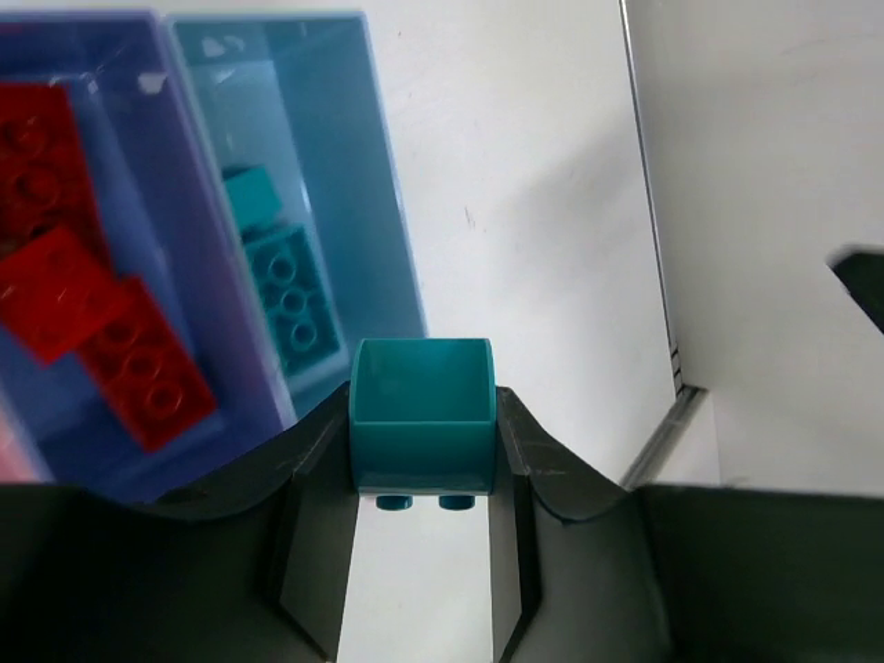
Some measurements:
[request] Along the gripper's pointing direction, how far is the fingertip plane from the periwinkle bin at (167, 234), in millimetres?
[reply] About 82 millimetres, forward only.
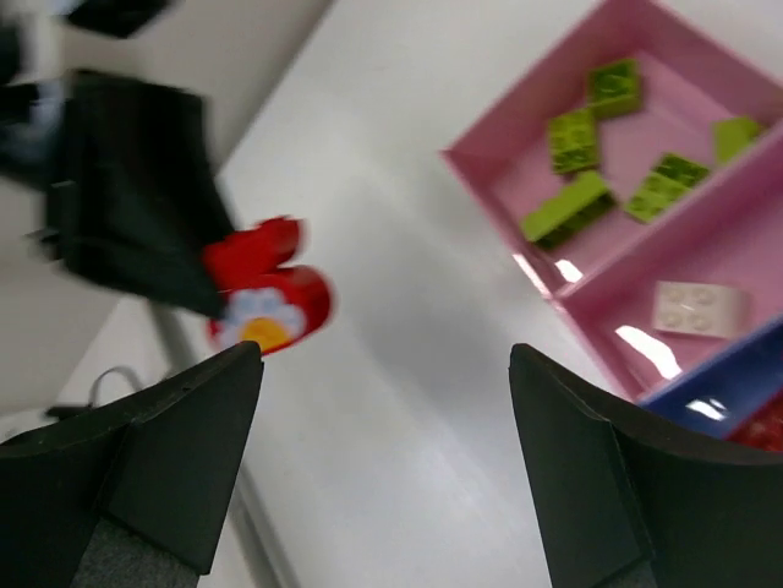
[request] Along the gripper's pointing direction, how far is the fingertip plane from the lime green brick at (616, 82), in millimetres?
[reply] About 263 millimetres, forward only.
